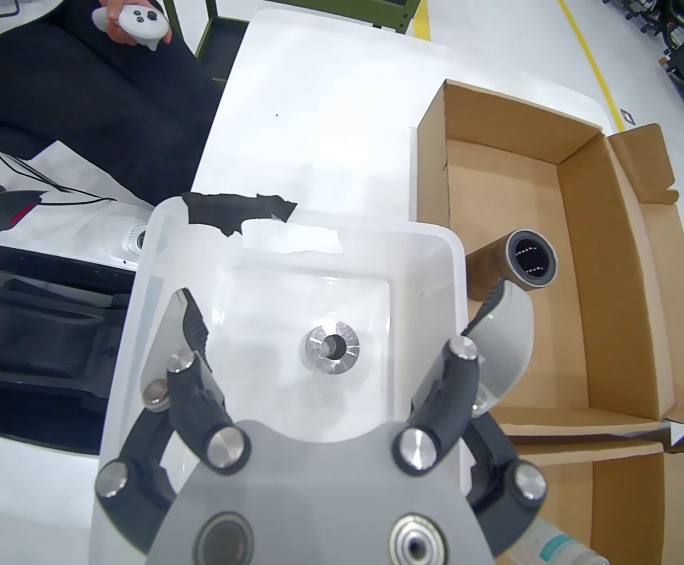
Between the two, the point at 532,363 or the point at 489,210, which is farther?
the point at 489,210

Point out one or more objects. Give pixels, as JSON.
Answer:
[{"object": "clear bin", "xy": [160, 229]}, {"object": "slotted metal ring", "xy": [332, 349]}]

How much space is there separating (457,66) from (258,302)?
43.1 cm

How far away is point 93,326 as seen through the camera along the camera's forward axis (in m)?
0.48

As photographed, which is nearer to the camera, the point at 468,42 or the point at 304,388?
the point at 304,388

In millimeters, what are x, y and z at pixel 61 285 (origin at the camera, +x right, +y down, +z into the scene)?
(-602, 33, 529)

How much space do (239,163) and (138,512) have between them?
28.4 centimetres

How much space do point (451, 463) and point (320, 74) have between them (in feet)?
1.36

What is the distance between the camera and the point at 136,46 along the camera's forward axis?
15.07 inches

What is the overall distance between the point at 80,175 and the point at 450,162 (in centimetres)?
112.1

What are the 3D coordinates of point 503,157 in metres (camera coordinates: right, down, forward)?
(0.216, -0.146, 0.318)

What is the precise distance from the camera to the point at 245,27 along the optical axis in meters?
0.90

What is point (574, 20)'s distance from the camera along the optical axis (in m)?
1.61

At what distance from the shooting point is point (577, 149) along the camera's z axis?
299 mm

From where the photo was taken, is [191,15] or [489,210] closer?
[489,210]

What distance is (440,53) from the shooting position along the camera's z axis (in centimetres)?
35.9

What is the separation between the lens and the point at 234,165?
27.3cm

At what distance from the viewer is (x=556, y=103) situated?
36.9cm
